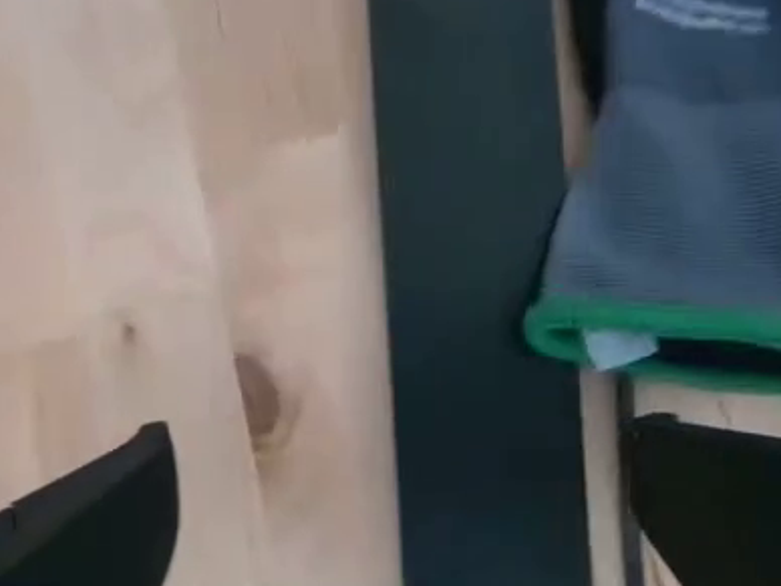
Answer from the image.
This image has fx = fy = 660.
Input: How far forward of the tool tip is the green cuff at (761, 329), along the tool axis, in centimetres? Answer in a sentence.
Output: Projected onto the approach axis, the distance from the fingertips to the green cuff at (761, 329) comes to 3.6 cm.
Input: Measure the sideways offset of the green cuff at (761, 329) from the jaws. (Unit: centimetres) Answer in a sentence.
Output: For the fingers to line up with the green cuff at (761, 329), the hand should shift 8.1 cm to the right.
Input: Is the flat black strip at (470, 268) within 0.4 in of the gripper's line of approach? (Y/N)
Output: N
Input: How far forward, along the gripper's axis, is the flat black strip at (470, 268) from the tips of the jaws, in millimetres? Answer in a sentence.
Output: The remaining forward travel before the fingers are even with the flat black strip at (470, 268) is 81 mm.
